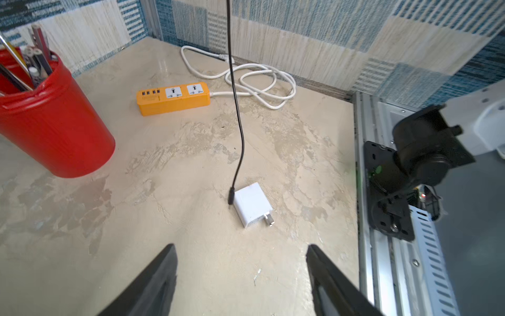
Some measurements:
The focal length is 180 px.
<question>How wide is the orange power strip from the gripper's point of view? Answer in centimetres.</question>
<answer>5.5 centimetres</answer>
<question>How far is the white charger adapter from me, looking through this camera? Answer in centimetres.</question>
<answer>28.0 centimetres</answer>
<question>Which is at a greater distance from the camera, the orange power strip or the red pencil cup?</question>
<answer>the orange power strip</answer>
